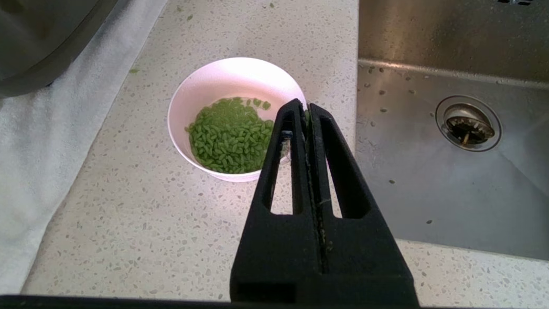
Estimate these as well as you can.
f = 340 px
Prompt: From where this photo was taken, how far away is the white cloth located at x=13, y=142 (inches)?
Response: The depth is 12.2 inches.

Prompt: From where this photo was taken, how far away is the drain located at x=467, y=123 (inches)?
Response: The depth is 21.6 inches.

Prompt: From where this photo was taken, how far away is the bowl located at x=244, y=78 (inches)?
Response: The depth is 12.3 inches.

